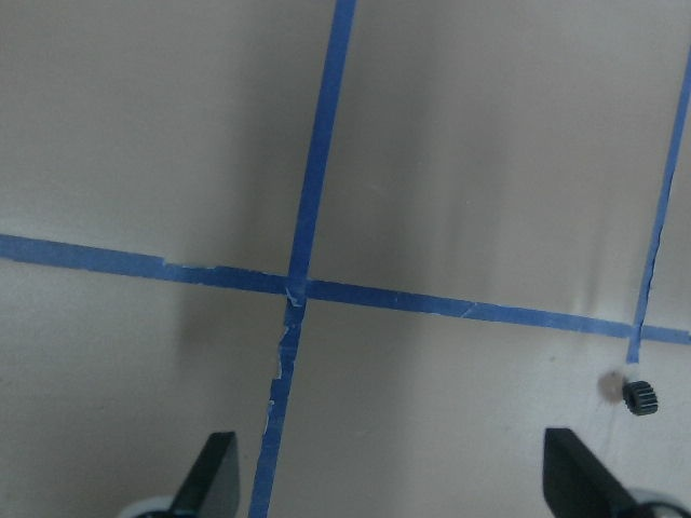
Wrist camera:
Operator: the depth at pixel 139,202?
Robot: ~218 mm
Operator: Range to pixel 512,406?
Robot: ~307 mm
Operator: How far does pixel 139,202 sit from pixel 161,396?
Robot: ~89 mm
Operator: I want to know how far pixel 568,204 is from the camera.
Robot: ~308 mm
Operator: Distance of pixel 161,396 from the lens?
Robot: ~230 mm
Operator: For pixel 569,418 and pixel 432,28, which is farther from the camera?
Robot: pixel 569,418
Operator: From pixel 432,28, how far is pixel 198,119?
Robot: ~131 mm
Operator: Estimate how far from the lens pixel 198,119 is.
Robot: ~223 mm
